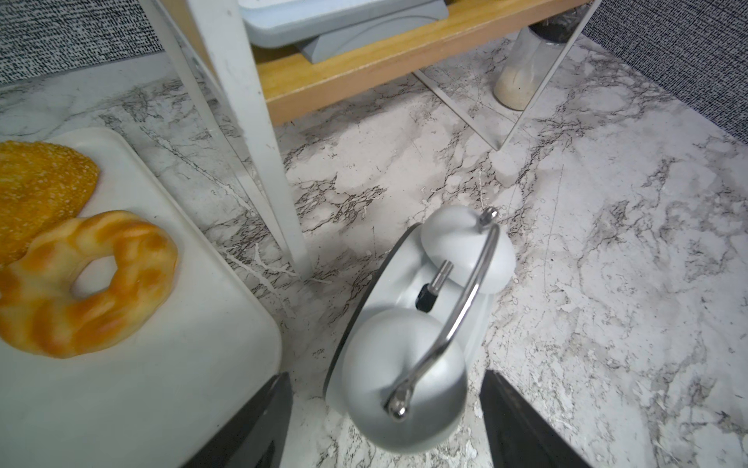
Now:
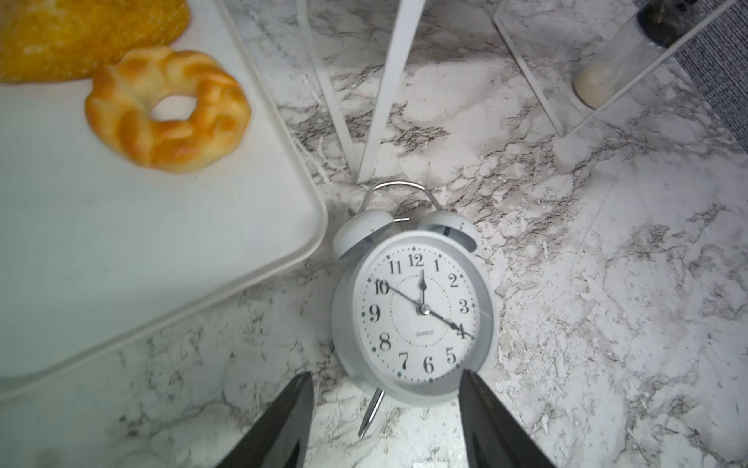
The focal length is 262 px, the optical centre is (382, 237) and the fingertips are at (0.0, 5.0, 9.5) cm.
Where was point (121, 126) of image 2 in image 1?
[35, 326]
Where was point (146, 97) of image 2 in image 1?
[61, 278]
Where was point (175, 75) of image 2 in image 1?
[87, 245]
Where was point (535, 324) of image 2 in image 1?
[524, 361]
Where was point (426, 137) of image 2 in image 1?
[364, 202]
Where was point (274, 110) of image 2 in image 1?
[200, 236]
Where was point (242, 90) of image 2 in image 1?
[164, 230]
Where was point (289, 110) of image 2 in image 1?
[218, 228]
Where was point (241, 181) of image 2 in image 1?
[182, 326]
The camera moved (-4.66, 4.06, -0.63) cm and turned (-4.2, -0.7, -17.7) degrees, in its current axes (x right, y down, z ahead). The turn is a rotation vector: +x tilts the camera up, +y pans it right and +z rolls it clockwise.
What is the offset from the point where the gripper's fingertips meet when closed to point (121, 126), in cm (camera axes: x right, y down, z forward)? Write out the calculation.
Match in image 1: (35, 326)
Lens distortion: small
With the camera's turn undone = (35, 326) rotated by (4.2, 0.7, 17.7) degrees = (39, 199)
Disparity in x = 39 - 121 = -82 px
Pixels from centre = 39 - 382 = -343 px
Depth = (focal length * move right - pixels from centre * move ahead) / disparity = (262 * (-4.66) - (-343) * (-0.63)) / (-82) = (-1220.92 - 216.09) / (-82) = -1437.01 / (-82) = 17.5 cm
Right of the camera ~ -17.5 cm
Down from the camera ~ -7.1 cm
Offset = (right, down, depth) - fingertips = (-17.5, -7.1, 17.5) - (0.0, 5.0, 9.5) = (-17.5, -12.1, 8.0) cm
Between the fingers? no
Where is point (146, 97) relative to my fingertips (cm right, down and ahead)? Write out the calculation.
Match in image 1: (61, 278)
Lens distortion: small
With the camera's turn undone = (61, 278) rotated by (4.2, 0.7, 17.7) degrees = (73, 161)
Disparity in x = 73 - 146 = -73 px
Pixels from centre = 73 - 382 = -309 px
Depth = (focal length * move right - pixels from centre * move ahead) / disparity = (262 * (-4.66) - (-309) * (-0.63)) / (-73) = (-1220.92 - 194.67) / (-73) = -1415.59 / (-73) = 19.4 cm
Right of the camera ~ -17.5 cm
Down from the camera ~ -9.8 cm
Offset = (right, down, depth) - fingertips = (-17.5, -9.8, 19.4) - (0.0, 5.0, 9.5) = (-17.5, -14.8, 9.9) cm
Between the fingers? no
